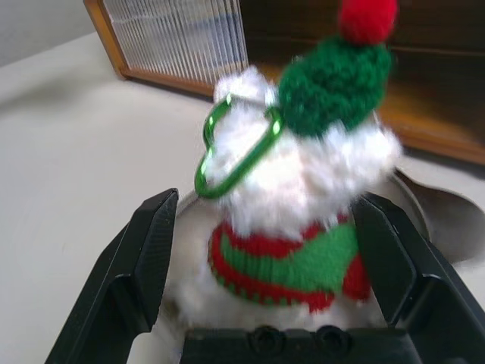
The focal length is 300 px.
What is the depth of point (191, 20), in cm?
29.9
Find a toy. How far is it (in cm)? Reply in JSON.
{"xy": [297, 147], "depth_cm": 10.2}
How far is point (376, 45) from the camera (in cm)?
8.7
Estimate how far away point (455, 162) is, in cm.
21.1
